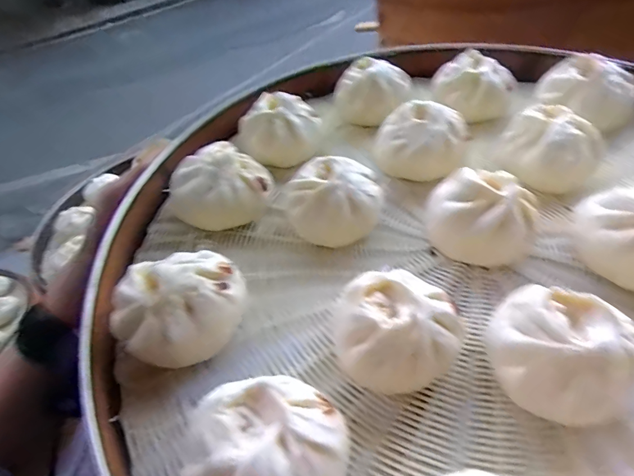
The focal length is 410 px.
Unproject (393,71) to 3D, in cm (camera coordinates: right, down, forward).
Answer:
(6.8, -14.9, 36.5)

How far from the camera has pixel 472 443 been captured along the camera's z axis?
0.198 metres

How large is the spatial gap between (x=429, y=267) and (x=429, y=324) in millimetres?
78

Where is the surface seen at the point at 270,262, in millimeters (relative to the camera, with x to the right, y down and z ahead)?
(-33, 17, 287)

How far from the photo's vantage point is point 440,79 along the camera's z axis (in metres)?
0.372

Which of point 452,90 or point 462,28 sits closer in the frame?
point 452,90

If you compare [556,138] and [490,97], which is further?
[490,97]

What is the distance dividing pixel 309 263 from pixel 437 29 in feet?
1.700

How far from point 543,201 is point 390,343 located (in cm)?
18.9

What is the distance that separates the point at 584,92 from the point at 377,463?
1.077 feet

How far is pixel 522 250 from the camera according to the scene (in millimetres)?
252

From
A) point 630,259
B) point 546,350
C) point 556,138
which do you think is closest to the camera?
point 546,350

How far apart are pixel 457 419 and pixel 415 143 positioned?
0.189 m

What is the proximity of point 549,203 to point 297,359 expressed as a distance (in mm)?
219

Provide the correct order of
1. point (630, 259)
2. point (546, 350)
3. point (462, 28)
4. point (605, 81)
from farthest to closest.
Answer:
point (462, 28) → point (605, 81) → point (630, 259) → point (546, 350)

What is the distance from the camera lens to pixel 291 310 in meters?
0.257

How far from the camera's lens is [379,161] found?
318 millimetres

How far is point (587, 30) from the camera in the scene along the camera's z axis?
52.5cm

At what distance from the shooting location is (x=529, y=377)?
0.185m

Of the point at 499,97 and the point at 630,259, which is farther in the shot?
the point at 499,97

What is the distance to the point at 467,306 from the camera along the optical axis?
24.6 centimetres

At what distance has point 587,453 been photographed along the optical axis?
18.9 cm

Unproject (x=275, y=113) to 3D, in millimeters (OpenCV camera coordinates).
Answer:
(-33, -100, 329)
